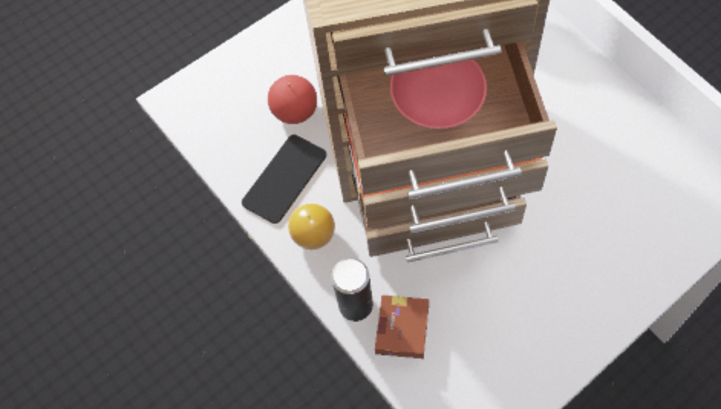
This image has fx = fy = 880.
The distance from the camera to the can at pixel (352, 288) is 1.23 m.
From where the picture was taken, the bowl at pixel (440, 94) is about 1.17 m away.
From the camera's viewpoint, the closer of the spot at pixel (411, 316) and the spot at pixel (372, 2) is the spot at pixel (372, 2).
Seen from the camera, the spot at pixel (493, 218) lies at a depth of 1.34 m.
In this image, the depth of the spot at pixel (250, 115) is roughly 1.51 m.
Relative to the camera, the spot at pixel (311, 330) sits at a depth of 2.15 m.
